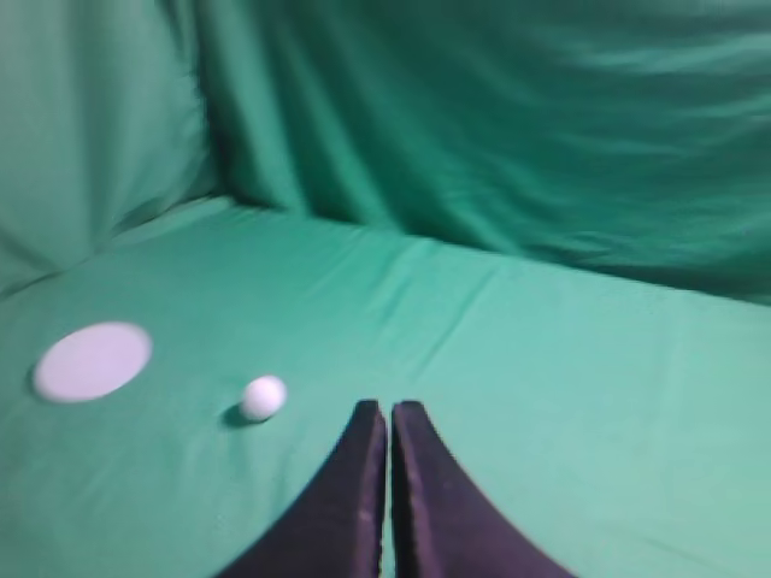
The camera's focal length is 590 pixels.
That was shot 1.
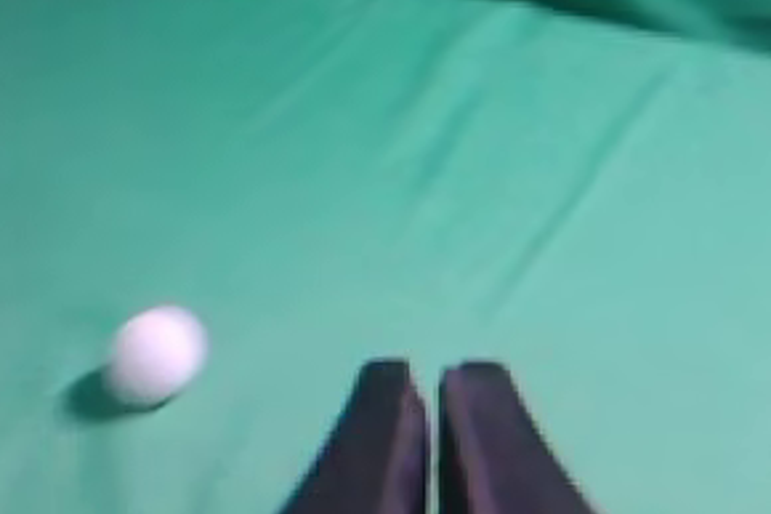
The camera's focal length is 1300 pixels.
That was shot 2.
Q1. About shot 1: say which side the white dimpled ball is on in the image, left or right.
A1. Left.

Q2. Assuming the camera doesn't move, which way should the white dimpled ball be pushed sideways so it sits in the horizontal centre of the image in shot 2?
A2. Right.

